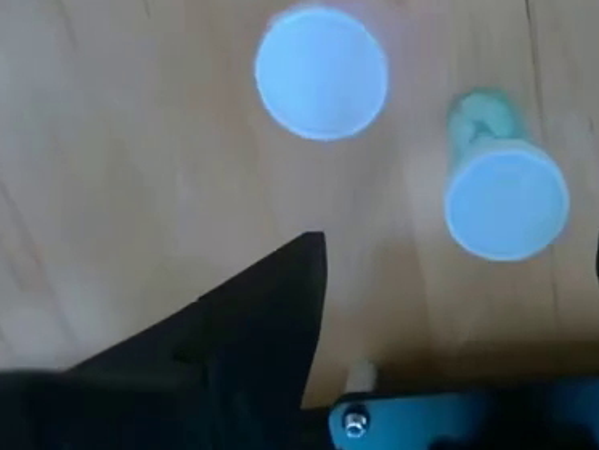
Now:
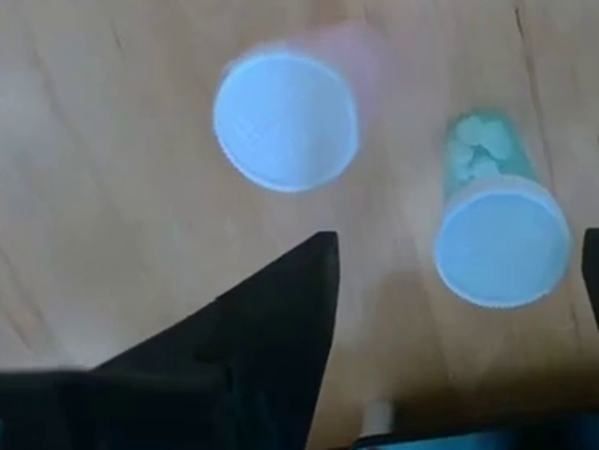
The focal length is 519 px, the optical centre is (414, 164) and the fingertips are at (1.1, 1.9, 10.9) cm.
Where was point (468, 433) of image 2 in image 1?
[449, 392]
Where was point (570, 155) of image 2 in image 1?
[563, 138]
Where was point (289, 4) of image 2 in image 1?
out of view
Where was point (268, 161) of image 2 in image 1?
[303, 110]
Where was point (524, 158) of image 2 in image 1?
[523, 136]
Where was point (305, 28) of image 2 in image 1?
out of view
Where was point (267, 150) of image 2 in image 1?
[302, 99]
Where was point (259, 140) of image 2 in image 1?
[296, 89]
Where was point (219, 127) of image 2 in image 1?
[258, 74]
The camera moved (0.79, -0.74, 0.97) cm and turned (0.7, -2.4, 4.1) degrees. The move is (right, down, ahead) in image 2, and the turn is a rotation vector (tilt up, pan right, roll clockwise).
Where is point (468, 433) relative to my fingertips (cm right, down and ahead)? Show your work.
Match in image 1: (449, 392)
Lens distortion: small
Corrected for the turn = (449, 392) rotated by (-0.7, 2.4, -4.1) degrees = (488, 397)
Disparity in y = 397 - 433 = -36 px
Pixels from centre = 397 - 164 = 233 px
Depth = (focal length × move down - pixels from centre × move ahead) / disparity = (519 × (-0.74) - 233 × 0.97) / (-36) = (-384.06 - 226.01) / (-36) = -610.07 / (-36) = 16.9 cm
Right of the camera = (x - centre x) × depth / focal length = (468 - 414) × 16.9 / 519 = 1.8 cm
Down from the camera = (y - centre y) × depth / focal length = (433 - 164) × 16.9 / 519 = 8.8 cm
From the fingertips = (right, down, depth) - fingertips = (1.8, 8.8, 16.9) - (1.1, 1.9, 10.9) = (0.7, 6.9, 6.0) cm
Would closing now pinch that exact spot? no
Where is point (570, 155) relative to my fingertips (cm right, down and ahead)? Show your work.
Match in image 1: (563, 138)
Lens distortion: small
Corrected for the turn = (563, 138) rotated by (-0.7, 2.4, -4.1) degrees = (585, 133)
Disparity in y = 133 - 155 = -22 px
Pixels from centre = 133 - 164 = -31 px
Depth = (focal length × move down - pixels from centre × move ahead) / disparity = (519 × (-0.74) - (-31) × 0.97) / (-22) = (-384.06 - (-30.07)) / (-22) = -353.99 / (-22) = 16.1 cm
Right of the camera = (x - centre x) × depth / focal length = (570 - 414) × 16.1 / 519 = 4.8 cm
Down from the camera = (y - centre y) × depth / focal length = (155 - 164) × 16.1 / 519 = -0.3 cm
From the fingertips = (right, down, depth) - fingertips = (4.8, -0.3, 16.1) - (1.1, 1.9, 10.9) = (3.7, -2.2, 5.2) cm
Would closing now pinch that exact spot? no
